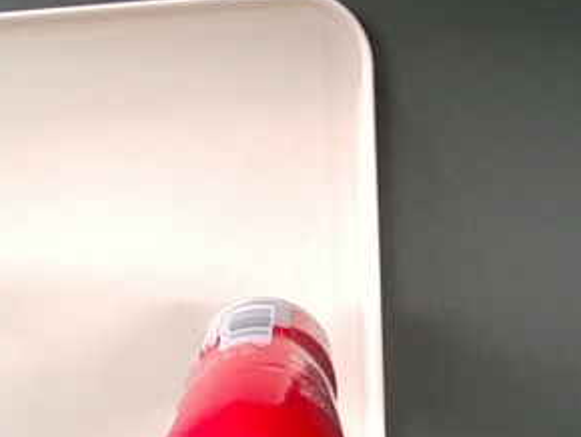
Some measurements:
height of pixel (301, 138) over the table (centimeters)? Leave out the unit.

0.0

